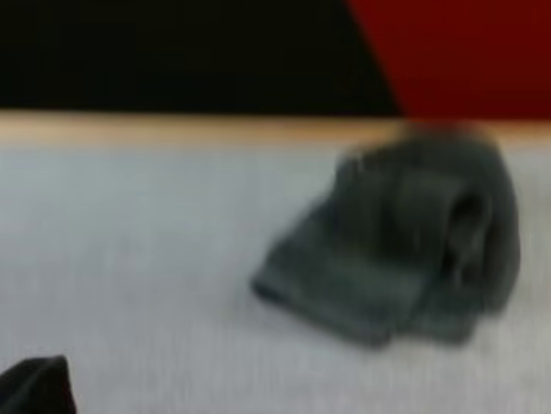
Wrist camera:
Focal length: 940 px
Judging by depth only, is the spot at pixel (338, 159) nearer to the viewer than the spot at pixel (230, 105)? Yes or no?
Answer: Yes
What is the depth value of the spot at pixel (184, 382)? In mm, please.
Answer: 621 millimeters
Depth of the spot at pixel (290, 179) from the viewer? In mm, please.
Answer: 783 millimeters
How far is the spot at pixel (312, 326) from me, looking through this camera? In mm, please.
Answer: 644 millimeters
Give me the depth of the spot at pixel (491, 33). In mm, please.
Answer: 970 millimeters
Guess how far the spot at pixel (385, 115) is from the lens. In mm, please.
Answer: 1066 millimeters
